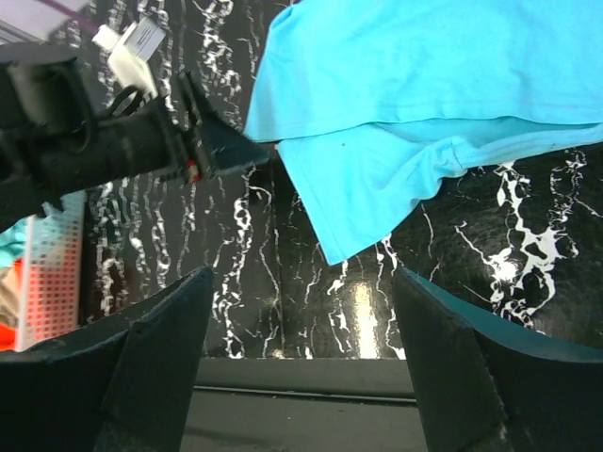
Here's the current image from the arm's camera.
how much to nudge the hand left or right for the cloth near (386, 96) 8.9 centimeters right
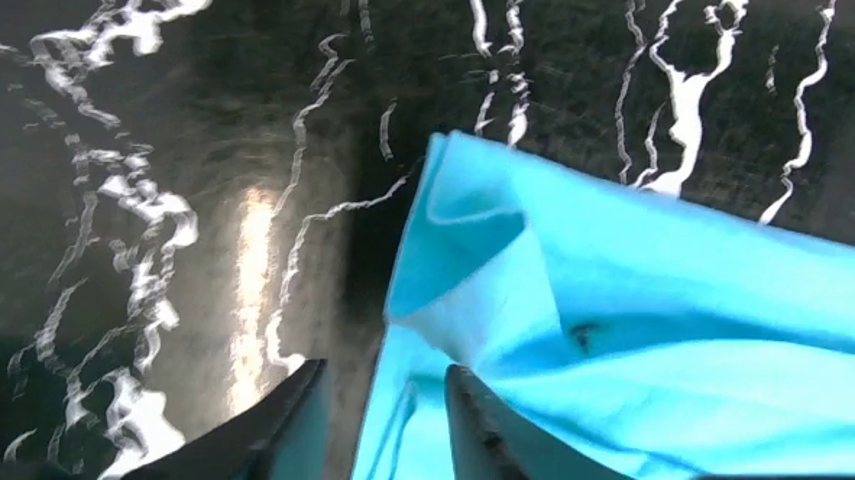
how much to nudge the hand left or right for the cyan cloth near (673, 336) 9.2 centimeters right
